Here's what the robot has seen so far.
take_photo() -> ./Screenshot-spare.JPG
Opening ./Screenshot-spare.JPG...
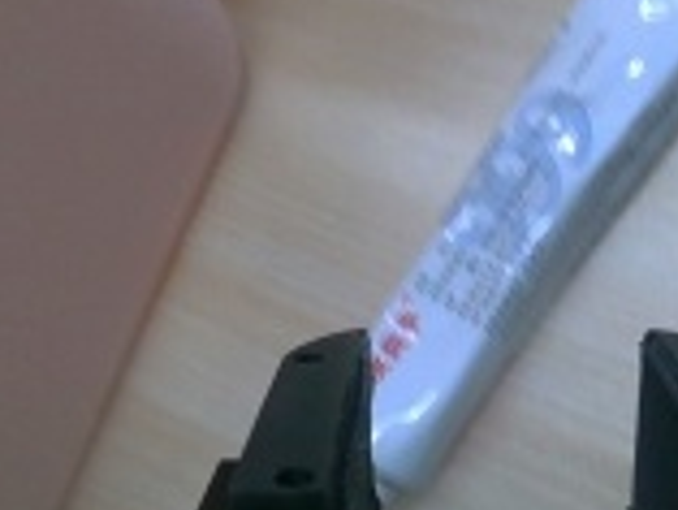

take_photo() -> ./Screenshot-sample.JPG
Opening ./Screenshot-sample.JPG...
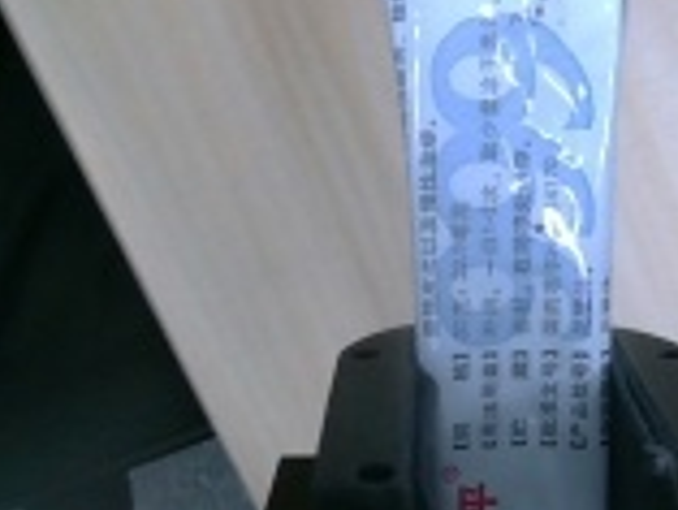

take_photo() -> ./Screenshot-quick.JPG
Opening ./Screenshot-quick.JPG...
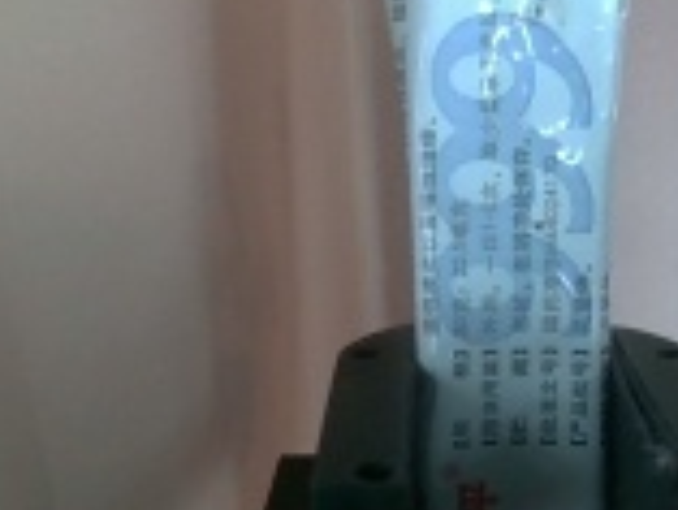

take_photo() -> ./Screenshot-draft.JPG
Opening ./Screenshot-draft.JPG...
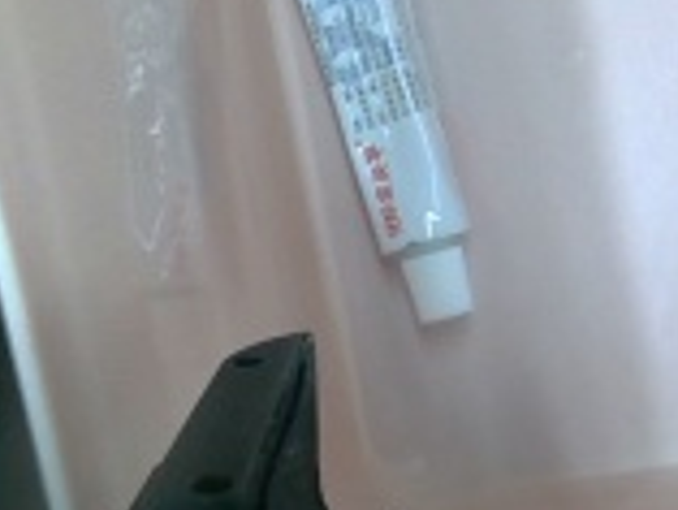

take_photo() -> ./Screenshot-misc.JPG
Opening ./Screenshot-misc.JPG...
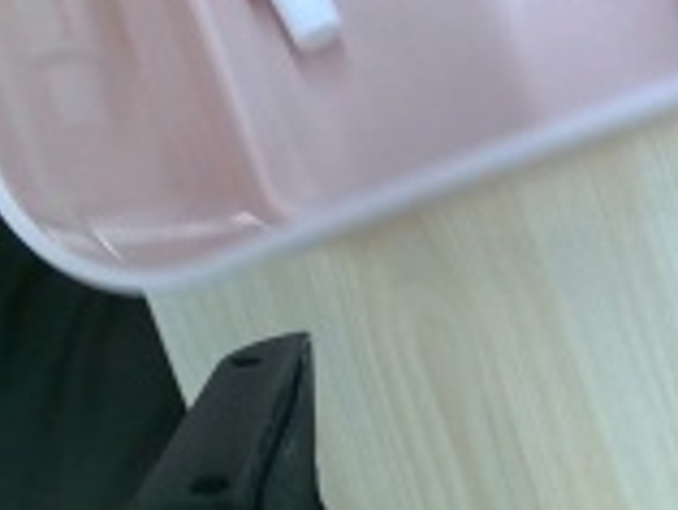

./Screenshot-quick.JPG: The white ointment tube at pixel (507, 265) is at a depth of 9.0 cm.
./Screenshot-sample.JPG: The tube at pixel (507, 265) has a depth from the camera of 9.0 cm.
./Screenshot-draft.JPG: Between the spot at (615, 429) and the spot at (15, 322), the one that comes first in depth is the spot at (15, 322).
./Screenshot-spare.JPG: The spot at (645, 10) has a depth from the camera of 16.5 cm.
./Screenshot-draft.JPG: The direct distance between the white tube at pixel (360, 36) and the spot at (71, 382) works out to 12.3 cm.
